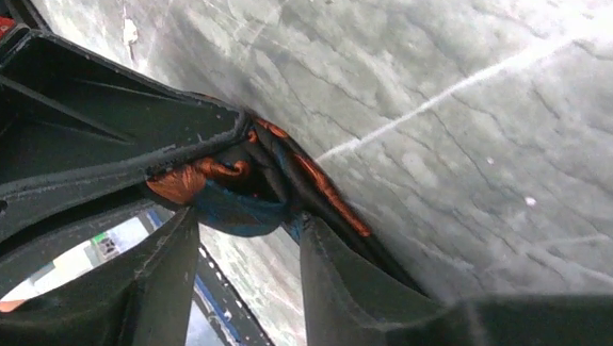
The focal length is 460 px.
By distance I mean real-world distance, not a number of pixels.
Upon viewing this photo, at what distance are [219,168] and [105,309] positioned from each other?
0.269 ft

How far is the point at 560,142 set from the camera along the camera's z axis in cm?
8.1

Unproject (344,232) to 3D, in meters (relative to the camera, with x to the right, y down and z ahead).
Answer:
(0.011, 0.018, 0.142)

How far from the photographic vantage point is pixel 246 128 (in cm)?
15.5

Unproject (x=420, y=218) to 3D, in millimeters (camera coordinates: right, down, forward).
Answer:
(28, 11, 119)

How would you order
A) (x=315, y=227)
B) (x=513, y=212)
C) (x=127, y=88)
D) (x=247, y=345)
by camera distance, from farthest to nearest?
(x=247, y=345) > (x=127, y=88) > (x=315, y=227) > (x=513, y=212)

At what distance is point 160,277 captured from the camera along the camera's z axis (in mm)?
92

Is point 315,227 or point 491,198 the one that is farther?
point 315,227

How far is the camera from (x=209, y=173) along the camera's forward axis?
0.147 metres

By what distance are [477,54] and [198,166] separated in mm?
92

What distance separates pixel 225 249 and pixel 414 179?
0.175 meters

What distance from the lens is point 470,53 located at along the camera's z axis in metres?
0.085

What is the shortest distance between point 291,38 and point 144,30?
108 millimetres

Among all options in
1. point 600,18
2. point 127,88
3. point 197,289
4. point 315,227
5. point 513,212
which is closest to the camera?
point 600,18

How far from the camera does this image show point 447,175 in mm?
105

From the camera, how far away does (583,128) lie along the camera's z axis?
77 mm

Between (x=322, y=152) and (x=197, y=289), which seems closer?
(x=322, y=152)

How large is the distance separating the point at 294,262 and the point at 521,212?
11.6 centimetres

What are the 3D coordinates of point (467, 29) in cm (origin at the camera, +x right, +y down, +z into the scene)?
(2.8, -2.5, 8.3)

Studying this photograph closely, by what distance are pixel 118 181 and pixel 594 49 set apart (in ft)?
0.405

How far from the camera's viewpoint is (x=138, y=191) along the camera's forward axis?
0.149 metres

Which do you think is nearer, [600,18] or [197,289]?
[600,18]

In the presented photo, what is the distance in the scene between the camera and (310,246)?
0.114 metres
